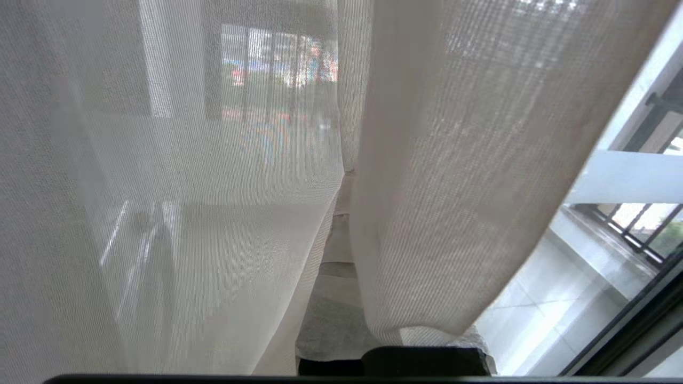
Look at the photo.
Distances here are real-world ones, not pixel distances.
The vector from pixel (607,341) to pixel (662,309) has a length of 12 centimetres.
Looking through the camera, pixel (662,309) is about 60 centimetres away.
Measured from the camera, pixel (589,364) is 71 centimetres away.
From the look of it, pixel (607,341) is 67 centimetres from the camera.
